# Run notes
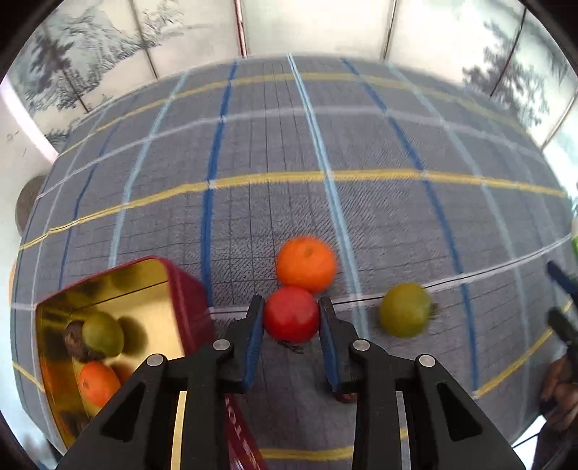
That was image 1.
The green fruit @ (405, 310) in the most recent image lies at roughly 11.4 cm from the camera.
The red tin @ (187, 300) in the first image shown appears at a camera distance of 11.2 cm.
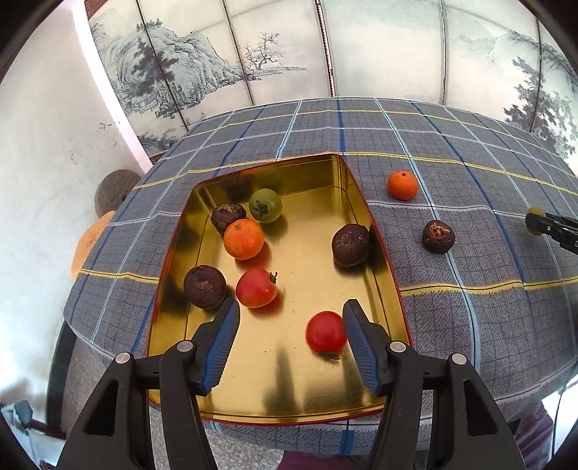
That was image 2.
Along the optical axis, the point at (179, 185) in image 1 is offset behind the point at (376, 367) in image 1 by 12.1 cm.
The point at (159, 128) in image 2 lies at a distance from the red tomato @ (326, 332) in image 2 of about 164.3 cm.
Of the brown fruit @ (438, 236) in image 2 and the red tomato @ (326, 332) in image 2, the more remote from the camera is the brown fruit.
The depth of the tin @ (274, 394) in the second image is 13.9 cm.
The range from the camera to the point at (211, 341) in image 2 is 7.9 cm.
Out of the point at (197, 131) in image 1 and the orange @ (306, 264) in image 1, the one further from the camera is the point at (197, 131) in image 1.
